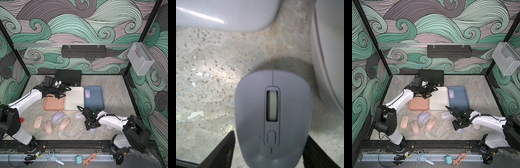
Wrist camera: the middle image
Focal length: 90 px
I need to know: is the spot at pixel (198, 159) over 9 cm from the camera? Yes.
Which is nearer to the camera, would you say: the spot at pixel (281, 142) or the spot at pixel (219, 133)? The spot at pixel (281, 142).
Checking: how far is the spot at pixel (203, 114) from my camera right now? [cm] Approximately 10.9 cm.
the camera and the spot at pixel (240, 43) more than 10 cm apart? No.
